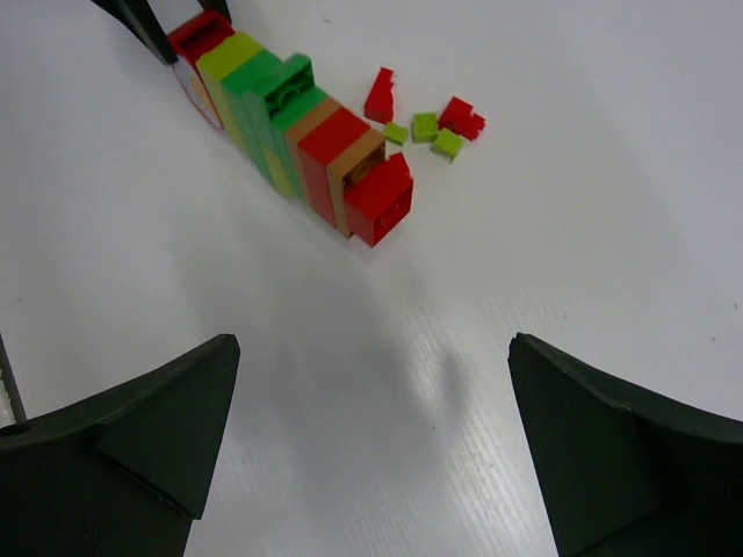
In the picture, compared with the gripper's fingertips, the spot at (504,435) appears lower.
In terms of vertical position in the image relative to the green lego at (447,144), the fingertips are further down.
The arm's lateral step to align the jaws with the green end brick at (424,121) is 0.03 meters to the right.
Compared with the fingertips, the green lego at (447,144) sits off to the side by 0.05 meters to the right.
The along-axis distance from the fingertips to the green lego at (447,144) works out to 0.18 meters.
